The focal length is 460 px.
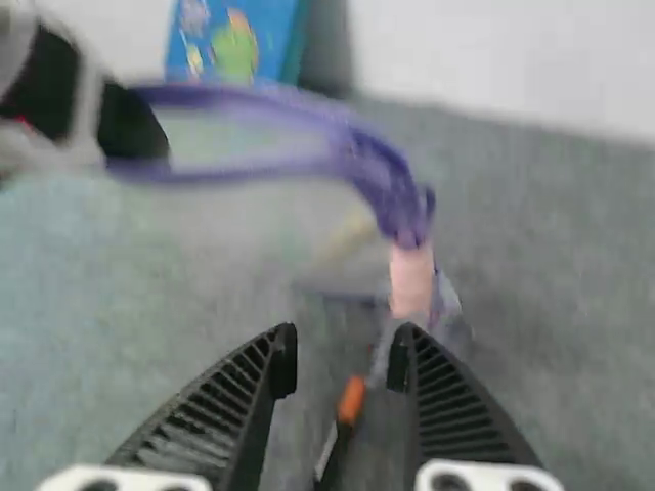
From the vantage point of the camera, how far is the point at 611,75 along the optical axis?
0.383 m

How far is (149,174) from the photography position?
0.148m

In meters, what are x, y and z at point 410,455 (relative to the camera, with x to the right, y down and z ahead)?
(0.013, 0.037, 0.082)

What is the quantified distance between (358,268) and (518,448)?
0.270 m

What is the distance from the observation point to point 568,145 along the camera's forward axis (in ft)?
1.361

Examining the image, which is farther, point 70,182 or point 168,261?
point 70,182

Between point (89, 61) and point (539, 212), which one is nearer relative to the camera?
point (89, 61)

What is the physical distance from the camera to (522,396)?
0.852ft

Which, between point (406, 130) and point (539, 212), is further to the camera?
point (406, 130)

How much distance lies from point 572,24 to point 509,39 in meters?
0.054

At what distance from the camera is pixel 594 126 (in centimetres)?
42.1

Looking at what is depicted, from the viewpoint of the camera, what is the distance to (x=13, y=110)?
0.109 meters

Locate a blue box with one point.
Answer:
[242, 42]

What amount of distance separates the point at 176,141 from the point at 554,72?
40.5cm

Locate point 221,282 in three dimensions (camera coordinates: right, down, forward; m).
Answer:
(-0.091, 0.029, 0.362)

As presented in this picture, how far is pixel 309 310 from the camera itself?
1.075ft

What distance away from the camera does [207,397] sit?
92 millimetres

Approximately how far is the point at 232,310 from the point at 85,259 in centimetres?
16.5
